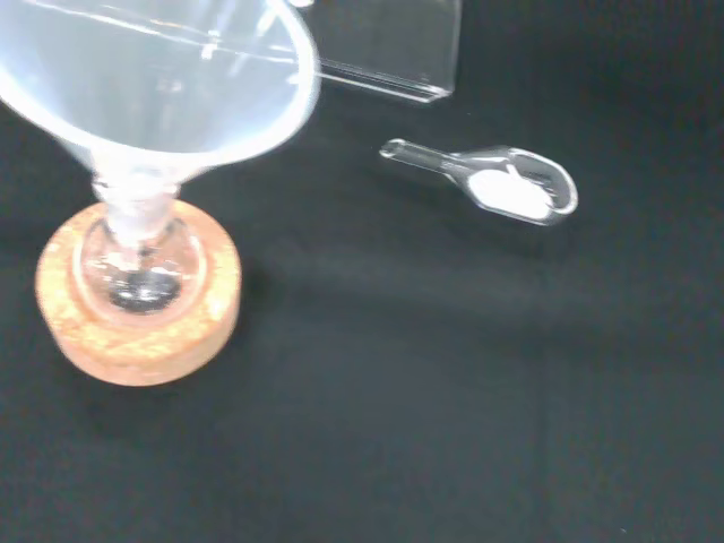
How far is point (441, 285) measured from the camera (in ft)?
1.141

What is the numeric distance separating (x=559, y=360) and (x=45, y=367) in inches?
9.21

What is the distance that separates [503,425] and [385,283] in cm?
8.8

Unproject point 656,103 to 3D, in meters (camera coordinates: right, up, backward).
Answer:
(0.186, 0.108, -0.447)

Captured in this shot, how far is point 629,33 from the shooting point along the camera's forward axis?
18.71 inches

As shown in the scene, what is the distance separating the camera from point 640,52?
18.42 inches

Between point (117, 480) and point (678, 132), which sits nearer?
point (117, 480)

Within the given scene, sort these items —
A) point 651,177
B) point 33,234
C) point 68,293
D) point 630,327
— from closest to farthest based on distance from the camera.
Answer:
1. point 68,293
2. point 33,234
3. point 630,327
4. point 651,177

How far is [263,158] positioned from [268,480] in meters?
0.166

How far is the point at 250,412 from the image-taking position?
0.298 meters

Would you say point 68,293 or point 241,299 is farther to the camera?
point 241,299

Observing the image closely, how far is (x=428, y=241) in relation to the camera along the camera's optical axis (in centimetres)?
35.9

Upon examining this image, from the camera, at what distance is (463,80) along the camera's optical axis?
0.420m

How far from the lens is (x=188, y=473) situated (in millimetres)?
281

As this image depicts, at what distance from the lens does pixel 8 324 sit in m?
0.295

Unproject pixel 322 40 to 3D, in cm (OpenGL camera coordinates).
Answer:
(-2.5, 13.8, -41.2)

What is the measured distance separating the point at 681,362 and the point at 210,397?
23.5cm

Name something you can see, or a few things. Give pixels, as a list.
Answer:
- cork ring [136, 318]
